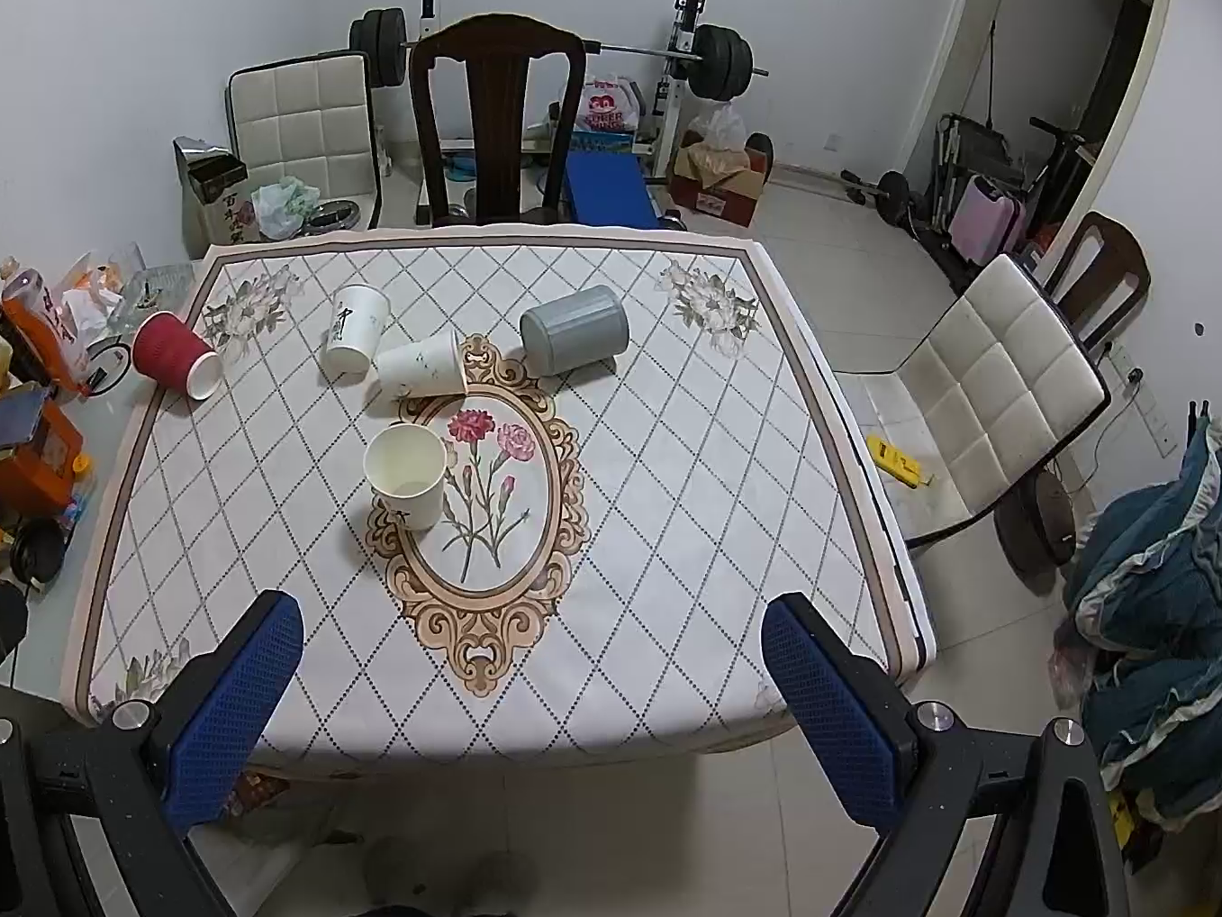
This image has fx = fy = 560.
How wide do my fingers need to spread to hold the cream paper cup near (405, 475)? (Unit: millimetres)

68 mm

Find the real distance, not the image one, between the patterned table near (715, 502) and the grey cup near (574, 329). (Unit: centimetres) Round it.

24 cm

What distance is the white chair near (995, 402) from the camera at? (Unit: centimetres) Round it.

82 cm

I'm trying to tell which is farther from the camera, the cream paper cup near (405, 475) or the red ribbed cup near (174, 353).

the red ribbed cup

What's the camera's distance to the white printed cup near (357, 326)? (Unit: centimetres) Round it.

60 cm

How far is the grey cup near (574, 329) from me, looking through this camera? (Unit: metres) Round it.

0.59 m

